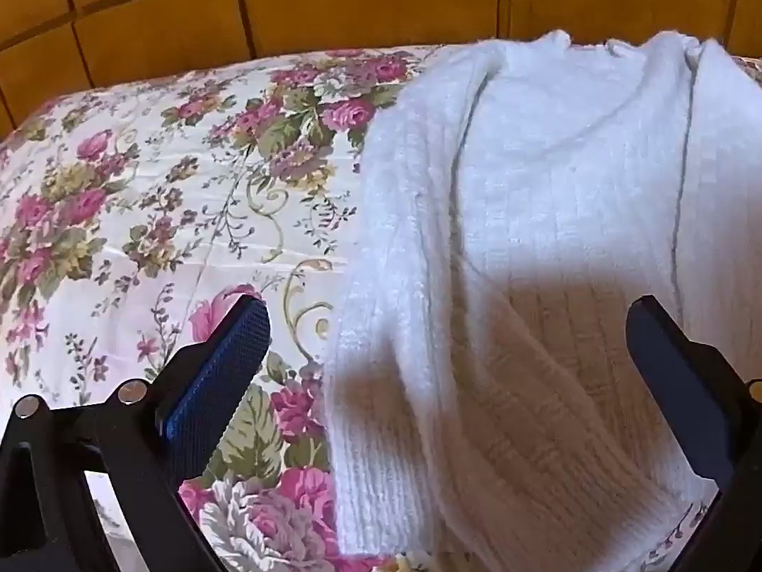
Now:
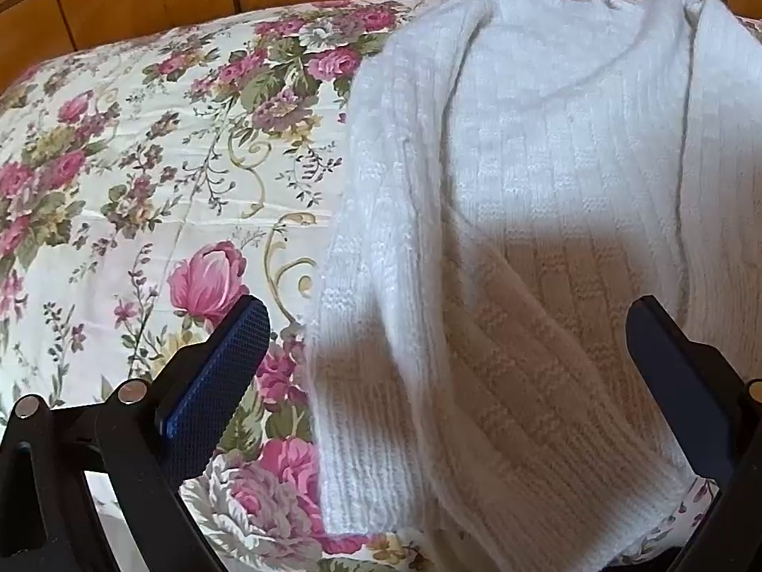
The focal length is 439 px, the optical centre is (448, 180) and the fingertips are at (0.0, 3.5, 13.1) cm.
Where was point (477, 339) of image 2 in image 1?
[483, 377]
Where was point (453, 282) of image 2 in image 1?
[462, 326]
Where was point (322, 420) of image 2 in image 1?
[338, 451]
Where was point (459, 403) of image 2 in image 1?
[466, 435]
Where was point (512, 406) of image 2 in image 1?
[515, 438]
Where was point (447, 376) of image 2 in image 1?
[455, 411]
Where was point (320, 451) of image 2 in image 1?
[336, 478]
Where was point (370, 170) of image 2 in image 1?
[384, 221]
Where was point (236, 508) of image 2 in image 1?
[253, 532]
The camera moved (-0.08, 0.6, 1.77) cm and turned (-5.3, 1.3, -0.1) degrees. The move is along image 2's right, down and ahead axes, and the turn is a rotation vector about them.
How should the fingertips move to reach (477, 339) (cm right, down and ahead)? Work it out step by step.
In image 1: (483, 377)
Lens distortion: small
Without the rotation = (483, 377) rotated by (5.3, -1.3, 0.1) degrees = (472, 330)
Shift in y = 330 - 339 = -9 px, too small to triangulate
Depth by eye ~ 18.5 cm
Right of the camera ~ 1.3 cm
Down from the camera ~ 7.0 cm
From the fingertips = (right, down, depth) - fingertips = (1.3, 7.0, 18.5) - (0.0, 3.5, 13.1) = (1.3, 3.5, 5.4) cm
Between the fingers? no
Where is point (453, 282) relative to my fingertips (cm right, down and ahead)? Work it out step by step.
In image 1: (462, 326)
Lens distortion: small
Without the rotation = (462, 326) rotated by (5.3, -1.3, 0.1) degrees = (452, 282)
Shift in x = 452 - 453 = -1 px, too small to triangulate
Depth by eye ~ 20.7 cm
Right of the camera = (x - centre x) * depth / focal length = (453 - 448) * 20.7 / 439 = 0.2 cm
Down from the camera = (y - centre y) * depth / focal length = (282 - 180) * 20.7 / 439 = 4.8 cm
From the fingertips = (right, down, depth) - fingertips = (0.2, 4.8, 20.7) - (0.0, 3.5, 13.1) = (0.2, 1.3, 7.6) cm
Between the fingers? no
